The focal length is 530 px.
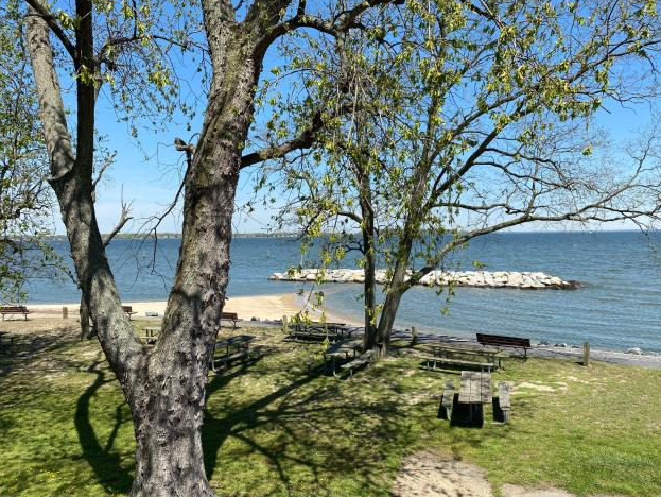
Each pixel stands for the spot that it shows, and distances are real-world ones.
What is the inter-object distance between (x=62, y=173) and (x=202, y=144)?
77.3 inches

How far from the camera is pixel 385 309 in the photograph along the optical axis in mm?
15890

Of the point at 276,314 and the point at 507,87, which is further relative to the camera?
the point at 276,314

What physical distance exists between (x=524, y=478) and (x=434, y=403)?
12.6 ft

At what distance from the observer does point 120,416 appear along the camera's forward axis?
1091 cm

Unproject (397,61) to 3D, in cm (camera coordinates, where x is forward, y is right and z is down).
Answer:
(627, 80, -223)

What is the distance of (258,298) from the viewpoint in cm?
4673

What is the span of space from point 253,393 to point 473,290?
40749mm

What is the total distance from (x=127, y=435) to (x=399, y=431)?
5.07 metres

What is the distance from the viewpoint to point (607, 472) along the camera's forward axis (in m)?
8.09

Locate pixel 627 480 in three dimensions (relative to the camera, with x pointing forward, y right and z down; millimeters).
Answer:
(7787, 4418, 3447)

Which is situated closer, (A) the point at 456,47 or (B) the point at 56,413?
(A) the point at 456,47

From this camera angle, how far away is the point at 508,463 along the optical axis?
845 cm

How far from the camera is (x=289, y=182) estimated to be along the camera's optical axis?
23.4 feet

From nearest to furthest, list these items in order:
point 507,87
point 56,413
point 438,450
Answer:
point 507,87
point 438,450
point 56,413

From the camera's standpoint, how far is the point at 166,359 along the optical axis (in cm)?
598

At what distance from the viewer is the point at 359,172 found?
638 centimetres

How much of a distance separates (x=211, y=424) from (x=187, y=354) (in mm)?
4984

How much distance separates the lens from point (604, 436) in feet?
31.5

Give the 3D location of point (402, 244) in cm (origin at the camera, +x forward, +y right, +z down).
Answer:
(737, 101, -5)

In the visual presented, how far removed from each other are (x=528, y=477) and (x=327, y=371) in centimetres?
739

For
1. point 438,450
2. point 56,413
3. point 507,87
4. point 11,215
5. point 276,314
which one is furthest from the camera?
point 276,314

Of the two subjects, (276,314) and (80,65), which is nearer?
(80,65)
